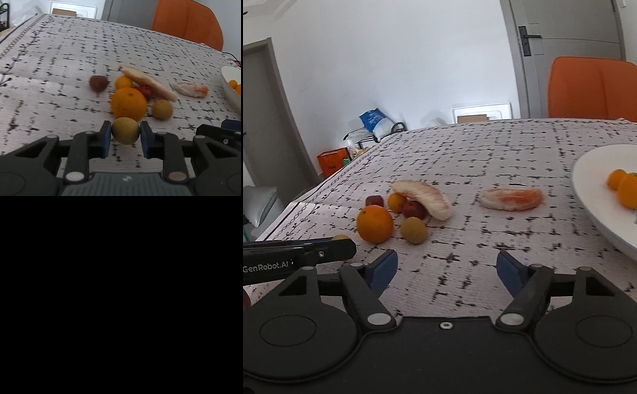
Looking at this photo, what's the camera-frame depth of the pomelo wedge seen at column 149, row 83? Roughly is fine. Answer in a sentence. It's roughly 239 mm from the lens.
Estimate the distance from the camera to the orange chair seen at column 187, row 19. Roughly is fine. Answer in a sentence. I'd say 812 mm.
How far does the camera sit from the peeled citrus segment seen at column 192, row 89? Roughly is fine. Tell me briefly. 277 mm or so.
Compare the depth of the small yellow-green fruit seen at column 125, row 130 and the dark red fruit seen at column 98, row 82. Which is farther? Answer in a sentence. The dark red fruit is the farther one.
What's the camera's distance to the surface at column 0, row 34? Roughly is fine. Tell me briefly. 1258 mm.
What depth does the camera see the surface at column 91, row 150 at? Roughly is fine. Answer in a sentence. It's about 99 mm away.
